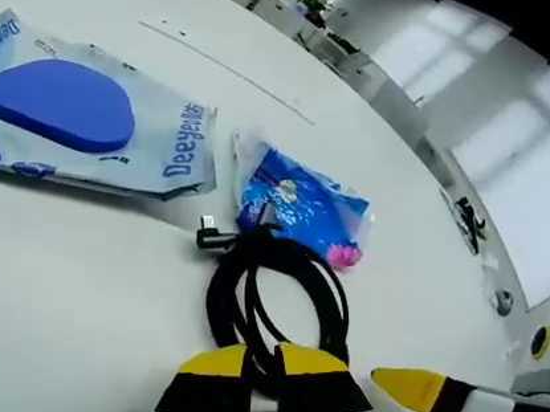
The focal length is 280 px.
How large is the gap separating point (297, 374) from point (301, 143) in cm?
28.7

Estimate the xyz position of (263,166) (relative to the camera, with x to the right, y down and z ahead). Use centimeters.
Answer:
(-0.8, -2.8, 20.0)

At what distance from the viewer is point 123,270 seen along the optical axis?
0.119m

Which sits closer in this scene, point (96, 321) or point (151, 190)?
point (96, 321)

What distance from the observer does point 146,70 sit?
8.65 inches

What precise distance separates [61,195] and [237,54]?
1.179ft

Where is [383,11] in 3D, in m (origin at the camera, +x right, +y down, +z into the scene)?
(1.931, -3.463, 3.836)

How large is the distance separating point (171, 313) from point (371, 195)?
34.7 centimetres

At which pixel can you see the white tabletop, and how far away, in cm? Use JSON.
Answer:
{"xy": [31, 278], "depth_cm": 8.4}

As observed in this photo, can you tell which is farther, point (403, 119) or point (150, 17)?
point (403, 119)

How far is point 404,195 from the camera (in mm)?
555

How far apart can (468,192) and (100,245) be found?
8.608ft

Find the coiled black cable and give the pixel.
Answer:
(275, 290)

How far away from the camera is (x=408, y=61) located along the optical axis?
3120 mm

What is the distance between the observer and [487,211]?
186.1 centimetres

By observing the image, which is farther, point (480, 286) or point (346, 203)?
point (480, 286)

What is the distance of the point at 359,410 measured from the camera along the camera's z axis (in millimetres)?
61

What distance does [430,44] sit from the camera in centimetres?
291.5

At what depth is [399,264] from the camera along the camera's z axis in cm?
33.8
